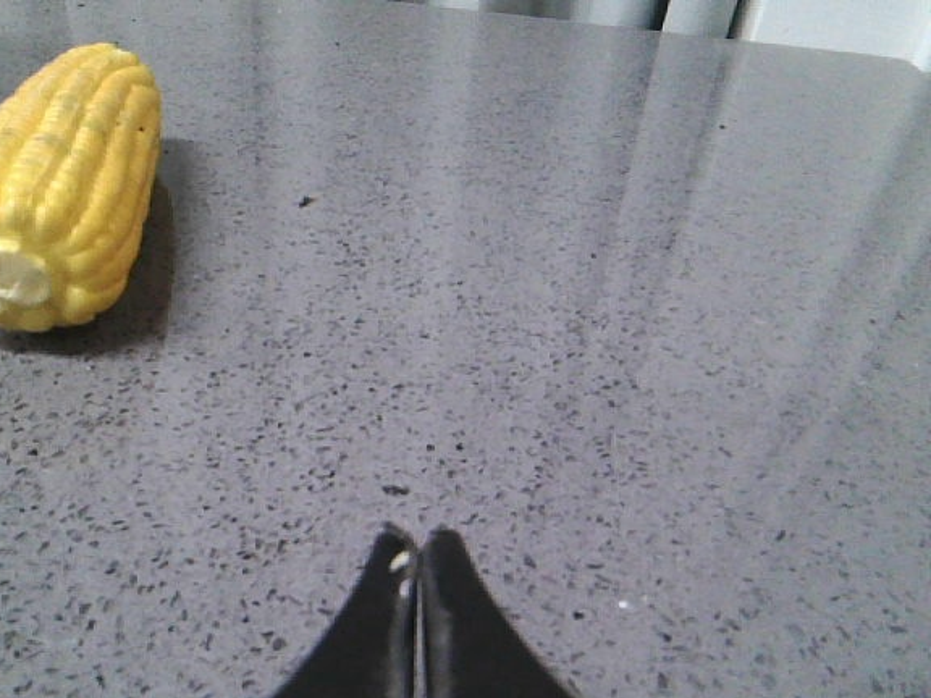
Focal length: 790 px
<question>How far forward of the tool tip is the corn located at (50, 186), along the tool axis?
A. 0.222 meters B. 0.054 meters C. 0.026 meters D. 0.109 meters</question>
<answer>D</answer>
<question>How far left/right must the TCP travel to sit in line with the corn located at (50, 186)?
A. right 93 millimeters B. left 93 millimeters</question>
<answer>B</answer>
